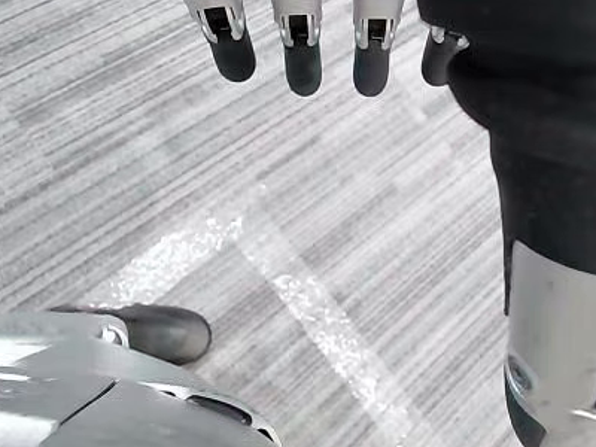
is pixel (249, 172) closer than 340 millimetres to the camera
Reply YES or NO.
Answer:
NO.
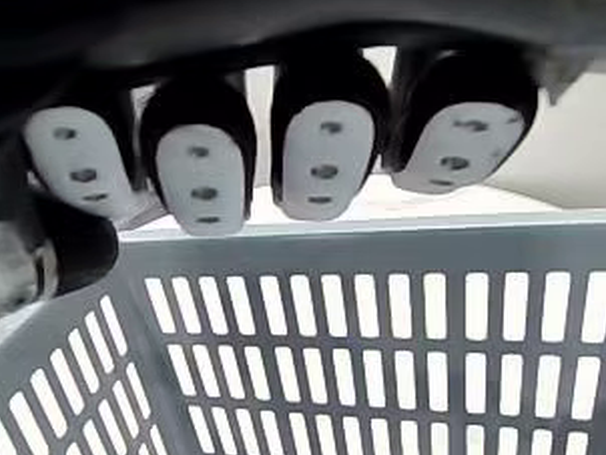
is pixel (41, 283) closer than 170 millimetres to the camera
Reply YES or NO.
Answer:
YES.
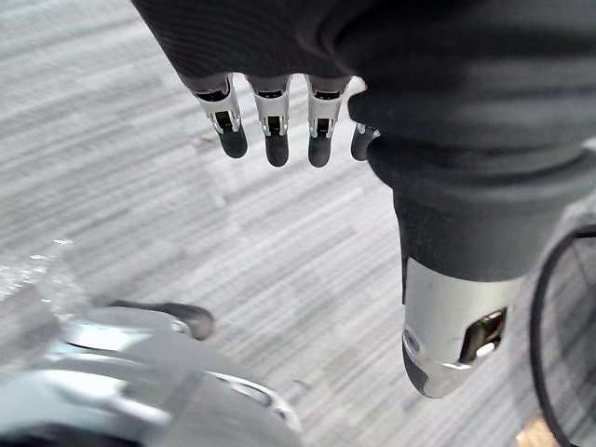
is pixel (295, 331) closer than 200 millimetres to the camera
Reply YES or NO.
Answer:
NO.
